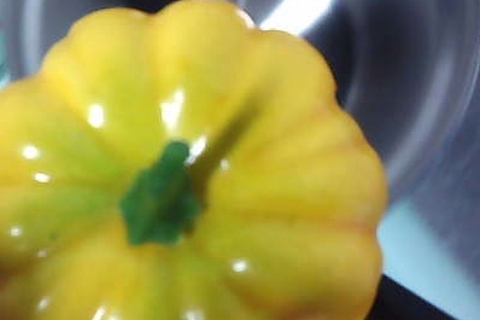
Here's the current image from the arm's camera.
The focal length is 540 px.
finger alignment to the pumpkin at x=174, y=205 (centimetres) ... left by 0.2, then up by 3.1
